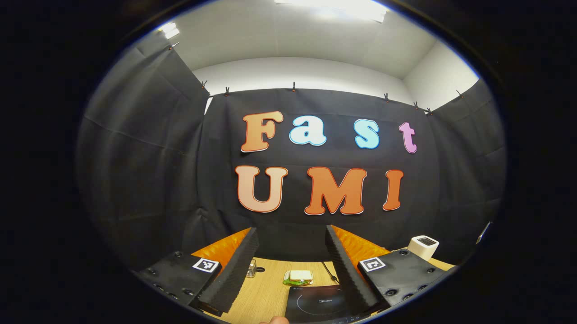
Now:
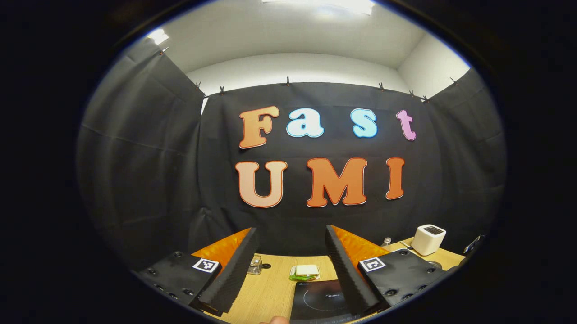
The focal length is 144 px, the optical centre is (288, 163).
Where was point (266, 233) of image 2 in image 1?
[262, 238]
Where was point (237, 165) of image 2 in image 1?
[237, 169]
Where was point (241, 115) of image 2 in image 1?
[245, 118]
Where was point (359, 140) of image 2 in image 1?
[361, 151]
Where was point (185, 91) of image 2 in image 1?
[191, 89]
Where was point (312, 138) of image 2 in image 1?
[314, 146]
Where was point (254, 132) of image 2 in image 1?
[256, 136]
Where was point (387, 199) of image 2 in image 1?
[384, 210]
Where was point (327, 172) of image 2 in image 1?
[327, 181]
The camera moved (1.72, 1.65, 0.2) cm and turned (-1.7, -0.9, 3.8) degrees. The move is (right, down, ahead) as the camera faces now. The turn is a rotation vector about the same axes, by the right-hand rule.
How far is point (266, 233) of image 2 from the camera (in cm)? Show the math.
In image 1: (262, 238)
Lens distortion: too large to triangulate
Depth ≈ 76.9 cm
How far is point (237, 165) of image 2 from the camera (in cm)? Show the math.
In image 1: (237, 169)
Lens distortion: small
Corrected for the turn = (237, 169) rotated by (1.7, 0.9, -3.8) degrees = (240, 168)
Parallax in x = 240 − 237 = 3 px, too small to triangulate
Depth ≈ 81.4 cm
